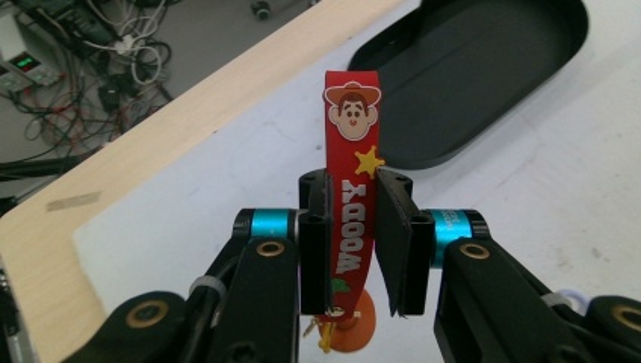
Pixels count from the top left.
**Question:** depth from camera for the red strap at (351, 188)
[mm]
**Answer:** 118 millimetres

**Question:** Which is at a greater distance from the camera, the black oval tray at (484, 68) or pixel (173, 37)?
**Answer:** Pixel (173, 37)

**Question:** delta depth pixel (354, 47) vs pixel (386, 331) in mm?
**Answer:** 104 millimetres

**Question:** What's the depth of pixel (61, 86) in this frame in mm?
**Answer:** 1208 millimetres

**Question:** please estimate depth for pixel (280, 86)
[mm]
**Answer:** 389 millimetres

